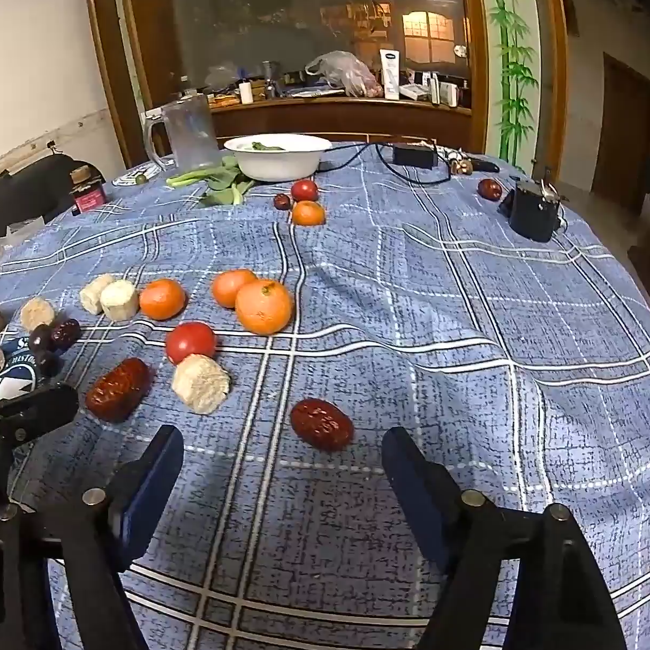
Does moving the red tomato near (x=189, y=338) to the image centre require increasing its x-coordinate?
yes
If the robot grabbed the dark date near (x=114, y=394) when it meant to grab the smaller red date near (x=319, y=423), did it err to the right or left?
left
Suppose the image is mirrored across its vertical midline. Is the dark date near (x=114, y=394) then right or left of centre?
right
To hold on to the red tomato near (x=189, y=338) for as long as possible while panning, which way should the camera go, right or left?
left
